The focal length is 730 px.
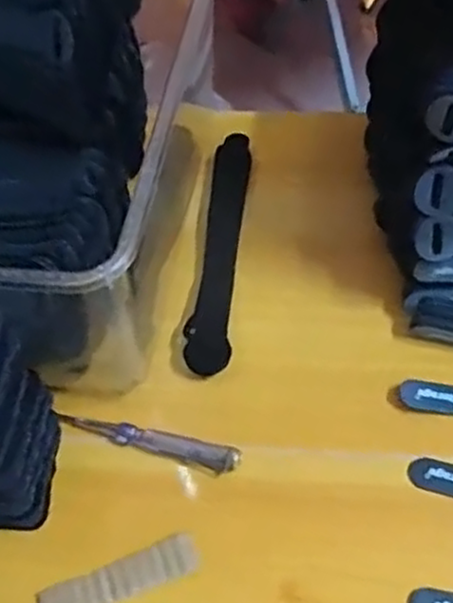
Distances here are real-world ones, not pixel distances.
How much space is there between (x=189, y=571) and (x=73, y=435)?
0.366 ft

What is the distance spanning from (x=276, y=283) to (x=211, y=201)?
0.280 ft

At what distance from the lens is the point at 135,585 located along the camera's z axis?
0.377 meters

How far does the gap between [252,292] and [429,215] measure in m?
0.132

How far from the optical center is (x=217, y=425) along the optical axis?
442 mm

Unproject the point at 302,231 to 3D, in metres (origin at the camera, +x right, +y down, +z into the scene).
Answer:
(0.055, -0.051, 0.537)

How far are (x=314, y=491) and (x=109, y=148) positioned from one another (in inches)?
10.32

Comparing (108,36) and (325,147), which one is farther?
(325,147)

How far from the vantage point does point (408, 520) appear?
0.386 m

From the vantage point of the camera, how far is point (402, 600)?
362mm

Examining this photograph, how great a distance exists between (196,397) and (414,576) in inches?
6.60

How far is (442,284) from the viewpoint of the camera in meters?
0.449

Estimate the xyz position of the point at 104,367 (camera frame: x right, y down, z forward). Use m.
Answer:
(-0.075, 0.041, 0.450)

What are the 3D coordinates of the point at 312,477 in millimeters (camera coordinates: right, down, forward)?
(49, 100, 405)

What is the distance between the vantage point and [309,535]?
0.384 m

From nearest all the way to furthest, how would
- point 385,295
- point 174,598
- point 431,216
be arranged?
point 174,598, point 431,216, point 385,295

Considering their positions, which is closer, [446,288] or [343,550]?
[343,550]

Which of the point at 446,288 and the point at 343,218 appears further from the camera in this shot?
the point at 343,218

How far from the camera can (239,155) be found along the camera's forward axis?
22.59 inches

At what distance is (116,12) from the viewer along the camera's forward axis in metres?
0.499

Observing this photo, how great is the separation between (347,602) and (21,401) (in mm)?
202

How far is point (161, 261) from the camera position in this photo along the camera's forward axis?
1.675 feet

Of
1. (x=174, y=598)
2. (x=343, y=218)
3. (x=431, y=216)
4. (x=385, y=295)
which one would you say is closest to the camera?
(x=174, y=598)
